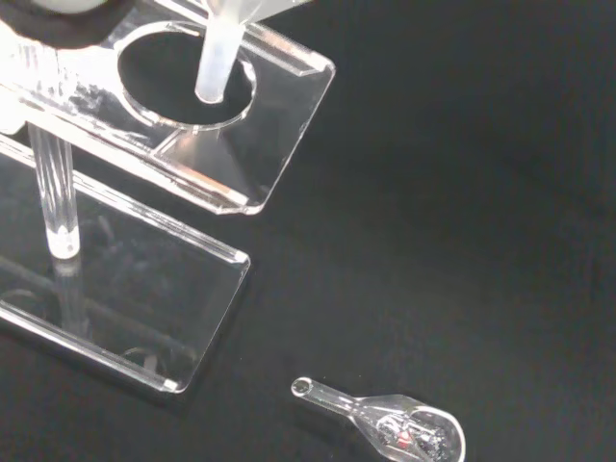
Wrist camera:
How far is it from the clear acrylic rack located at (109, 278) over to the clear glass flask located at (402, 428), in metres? 0.192 m
